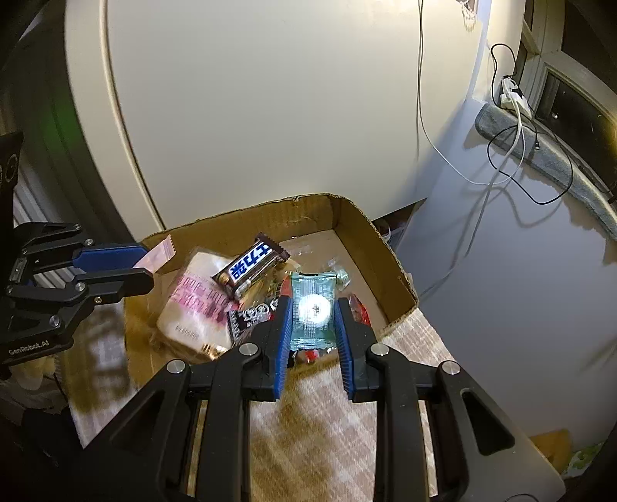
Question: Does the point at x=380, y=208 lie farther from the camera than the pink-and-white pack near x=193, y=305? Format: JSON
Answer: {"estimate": true}

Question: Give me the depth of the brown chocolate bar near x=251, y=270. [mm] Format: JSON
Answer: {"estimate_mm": 213}

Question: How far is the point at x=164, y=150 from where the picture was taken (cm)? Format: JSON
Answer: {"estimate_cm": 20.1}

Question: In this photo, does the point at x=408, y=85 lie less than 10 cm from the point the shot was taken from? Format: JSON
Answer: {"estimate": false}

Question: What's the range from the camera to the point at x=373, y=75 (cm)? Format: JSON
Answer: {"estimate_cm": 26.1}

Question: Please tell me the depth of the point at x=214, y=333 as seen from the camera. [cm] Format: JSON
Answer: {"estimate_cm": 18.7}

